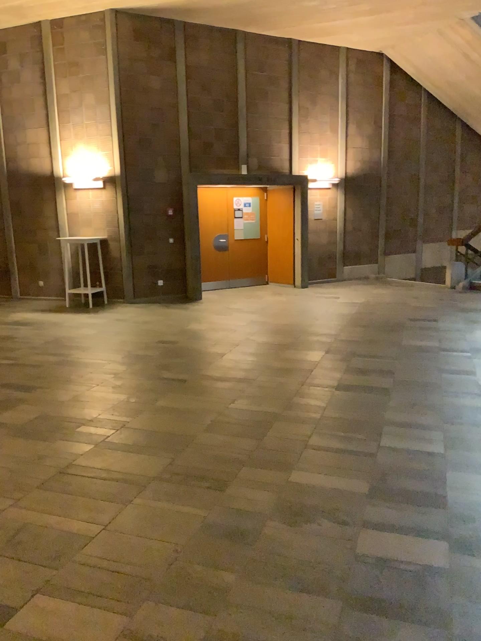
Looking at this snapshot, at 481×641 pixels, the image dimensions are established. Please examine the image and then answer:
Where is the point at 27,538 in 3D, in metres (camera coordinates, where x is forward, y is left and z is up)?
(2.56, 1.02, -1.08)

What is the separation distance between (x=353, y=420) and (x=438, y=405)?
0.76 meters

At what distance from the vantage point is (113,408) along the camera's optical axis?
4.25 m

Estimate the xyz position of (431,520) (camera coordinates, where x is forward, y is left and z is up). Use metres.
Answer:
(2.64, -0.95, -1.03)

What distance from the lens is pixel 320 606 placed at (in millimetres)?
2088

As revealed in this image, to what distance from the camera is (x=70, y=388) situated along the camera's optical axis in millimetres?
4738

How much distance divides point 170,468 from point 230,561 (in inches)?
38.2

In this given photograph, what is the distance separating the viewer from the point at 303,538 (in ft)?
8.28

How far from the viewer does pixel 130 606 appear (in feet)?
6.92

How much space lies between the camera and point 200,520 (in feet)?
8.81

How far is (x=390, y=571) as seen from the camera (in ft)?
7.46

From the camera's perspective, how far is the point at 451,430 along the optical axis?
3.69 metres

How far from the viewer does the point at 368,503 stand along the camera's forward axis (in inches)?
111

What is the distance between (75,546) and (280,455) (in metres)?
1.38

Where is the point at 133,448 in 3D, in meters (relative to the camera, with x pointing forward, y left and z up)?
(3.53, 0.71, -0.89)

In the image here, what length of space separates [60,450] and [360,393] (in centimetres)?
243

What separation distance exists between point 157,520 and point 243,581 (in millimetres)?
625
